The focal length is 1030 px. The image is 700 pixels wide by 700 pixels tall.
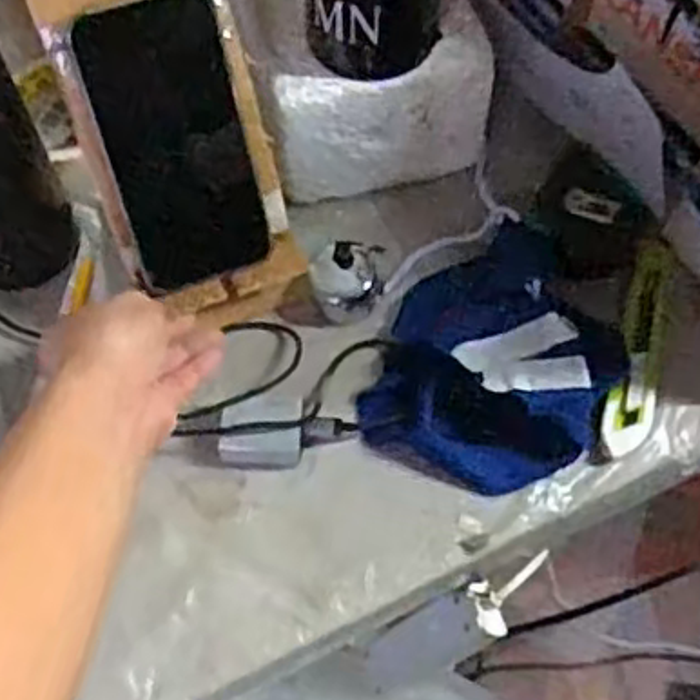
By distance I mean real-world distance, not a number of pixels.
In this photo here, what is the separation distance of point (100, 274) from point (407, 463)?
24.9 cm

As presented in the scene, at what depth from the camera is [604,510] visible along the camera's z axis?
636 mm

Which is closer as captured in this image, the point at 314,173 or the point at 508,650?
the point at 314,173

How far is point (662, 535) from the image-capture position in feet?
4.94

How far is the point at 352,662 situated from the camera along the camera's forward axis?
0.74 m

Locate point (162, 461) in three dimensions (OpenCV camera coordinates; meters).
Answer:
(-0.113, 0.067, 0.617)

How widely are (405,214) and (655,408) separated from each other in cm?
20.8

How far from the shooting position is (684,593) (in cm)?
144.7

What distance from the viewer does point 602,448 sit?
2.024ft

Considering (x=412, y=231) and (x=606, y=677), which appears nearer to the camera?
(x=412, y=231)

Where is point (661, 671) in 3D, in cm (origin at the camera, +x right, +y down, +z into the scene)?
(38.9, 40.3, 130.5)

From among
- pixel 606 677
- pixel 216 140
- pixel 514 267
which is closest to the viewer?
pixel 216 140

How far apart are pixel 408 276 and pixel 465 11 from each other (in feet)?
0.56

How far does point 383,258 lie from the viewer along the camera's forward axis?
67.8 cm

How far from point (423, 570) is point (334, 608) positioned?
5.5 centimetres

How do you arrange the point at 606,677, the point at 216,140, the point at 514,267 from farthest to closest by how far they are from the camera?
the point at 606,677 > the point at 514,267 > the point at 216,140

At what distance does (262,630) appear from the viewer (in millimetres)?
581

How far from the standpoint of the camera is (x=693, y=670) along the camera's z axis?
1290 millimetres

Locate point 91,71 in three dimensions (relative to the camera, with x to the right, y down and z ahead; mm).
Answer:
(-136, -147, 536)

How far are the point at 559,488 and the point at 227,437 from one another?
7.79 inches

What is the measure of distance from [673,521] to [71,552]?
125.0 centimetres

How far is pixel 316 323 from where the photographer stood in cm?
66.6

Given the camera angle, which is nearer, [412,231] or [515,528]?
[515,528]
